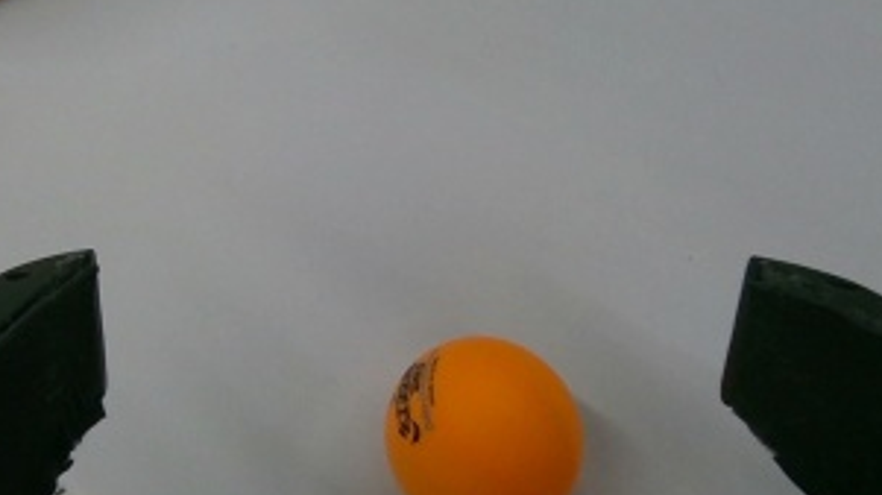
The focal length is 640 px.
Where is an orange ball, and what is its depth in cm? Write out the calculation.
Pixel: (484, 426)
Edges: (388, 439), (581, 439)
Span in pixels = 581 - 388 = 193 px
Real span ~ 3.7 cm
Distance from the camera = focal length * real span / span in pixels = 640 * 3.7 / 193 = 12.3 cm
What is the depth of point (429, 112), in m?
0.227
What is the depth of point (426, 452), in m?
0.119
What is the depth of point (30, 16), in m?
0.298
